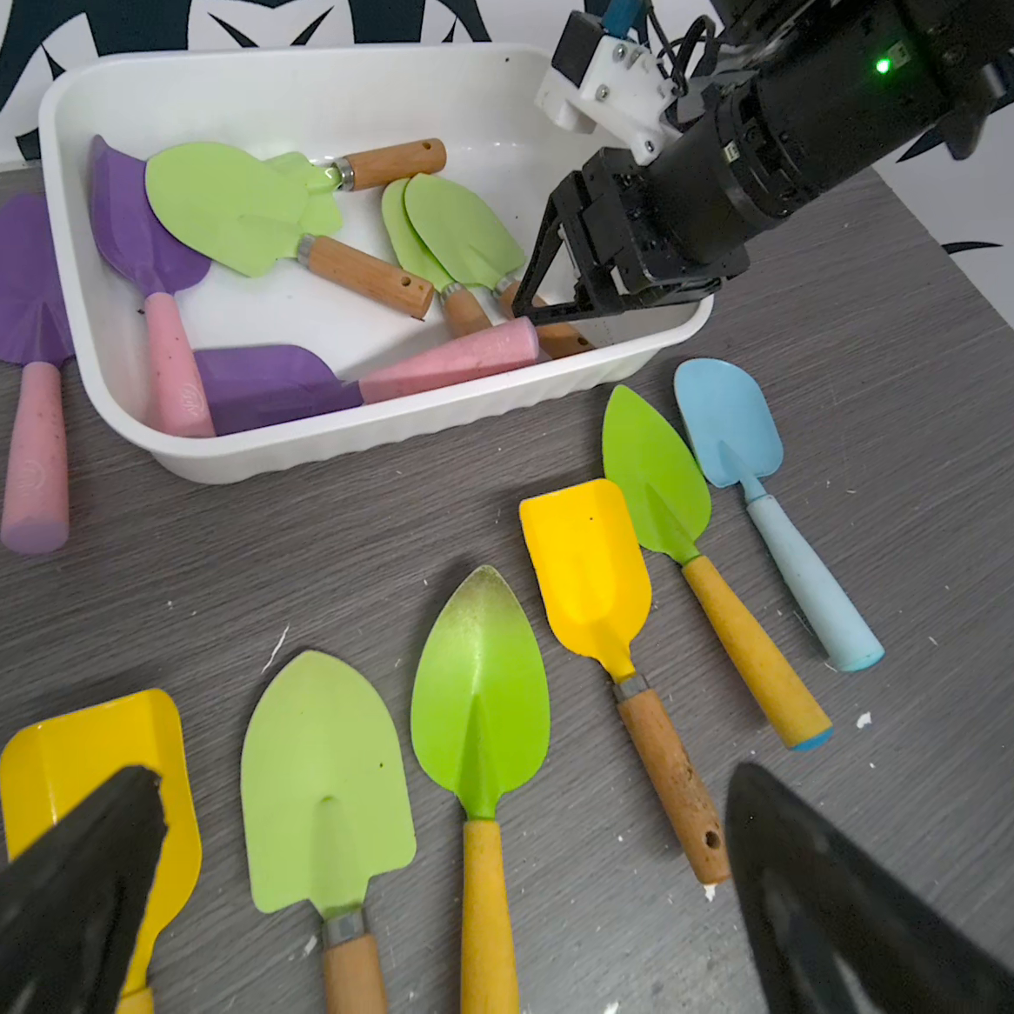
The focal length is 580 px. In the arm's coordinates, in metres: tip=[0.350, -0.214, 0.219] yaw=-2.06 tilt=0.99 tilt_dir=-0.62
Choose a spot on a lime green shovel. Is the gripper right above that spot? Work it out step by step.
Lime green shovel: at (323, 783)
Spot straight below the gripper: (346, 810)
Offset right in the image ≈ -0.011 m
Offset up in the image ≈ 0.010 m
Image right, in the arm's axes = (cos(yaw), sin(yaw)) = (cos(-2.06), sin(-2.06)) = (-0.470, -0.883)
Image up, in the arm's axes = (-sin(yaw), cos(yaw)) = (0.883, -0.470)
Move = offset right × image right + offset up × image up = -0.011 × (-0.470, -0.883) + 0.010 × (0.883, -0.470) = (0.014, 0.005) m
Goal = tip + move = (0.350, -0.214) + (0.014, 0.005) = (0.364, -0.209) m
Length of the move = √(0.014² + 0.005²) = 0.015 m
Lined up (within 0.02 m)? 0.015 < 0.02, so yes
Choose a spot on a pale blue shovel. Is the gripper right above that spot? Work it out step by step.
Pale blue shovel: at (723, 403)
Spot straight below the gripper: (346, 810)
Offset right in the image ≈ 0.246 m
Offset up in the image ≈ 0.235 m
Image right, in the arm's axes = (cos(yaw), sin(yaw)) = (cos(-2.06), sin(-2.06)) = (-0.470, -0.883)
Image up, in the arm's axes = (-sin(yaw), cos(yaw)) = (0.883, -0.470)
Move = offset right × image right + offset up × image up = 0.246 × (-0.470, -0.883) + 0.235 × (0.883, -0.470) = (0.092, -0.328) m
Goal = tip + move = (0.350, -0.214) + (0.092, -0.328) = (0.442, -0.542) m
Length of the move = √(0.092² + (-0.328)²) = 0.341 m
Lined up (within 0.02 m)? 0.341 ≥ 0.02, so no
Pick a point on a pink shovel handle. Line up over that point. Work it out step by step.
Pink shovel handle: at (39, 501)
Spot straight below the gripper: (346, 810)
Offset right in the image ≈ -0.147 m
Offset up in the image ≈ 0.114 m
Image right, in the arm's axes = (cos(yaw), sin(yaw)) = (cos(-2.06), sin(-2.06)) = (-0.470, -0.883)
Image up, in the arm's axes = (-sin(yaw), cos(yaw)) = (0.883, -0.470)
Move = offset right × image right + offset up × image up = -0.147 × (-0.470, -0.883) + 0.114 × (0.883, -0.470) = (0.170, 0.076) m
Goal = tip + move = (0.350, -0.214) + (0.170, 0.076) = (0.520, -0.138) m
Length of the move = √(0.170² + 0.076²) = 0.186 m
Lined up already (within 0.02 m)? 0.186 ≥ 0.02, so no
